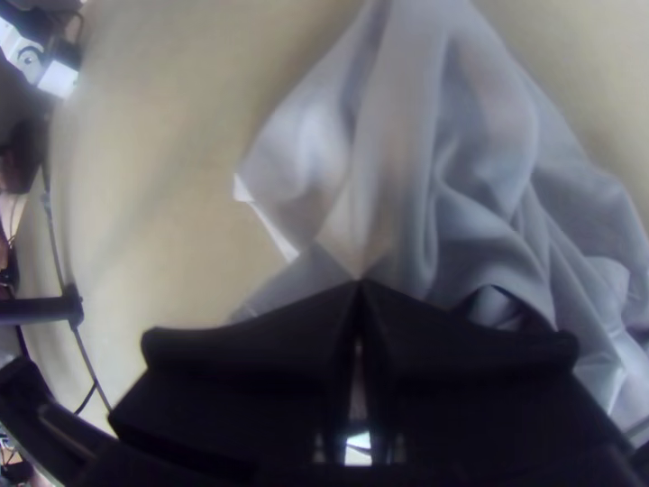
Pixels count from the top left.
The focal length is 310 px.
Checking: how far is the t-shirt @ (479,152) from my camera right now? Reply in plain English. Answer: Its depth is about 14.0cm.
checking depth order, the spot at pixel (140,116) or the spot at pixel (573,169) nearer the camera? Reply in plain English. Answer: the spot at pixel (573,169)
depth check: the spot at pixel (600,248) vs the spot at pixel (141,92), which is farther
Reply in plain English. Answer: The spot at pixel (141,92) is more distant.
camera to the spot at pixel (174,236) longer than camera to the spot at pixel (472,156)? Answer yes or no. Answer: Yes.
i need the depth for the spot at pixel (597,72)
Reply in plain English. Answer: It's about 11.9cm away.
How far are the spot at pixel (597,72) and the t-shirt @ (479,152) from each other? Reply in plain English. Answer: 11.9cm or so.
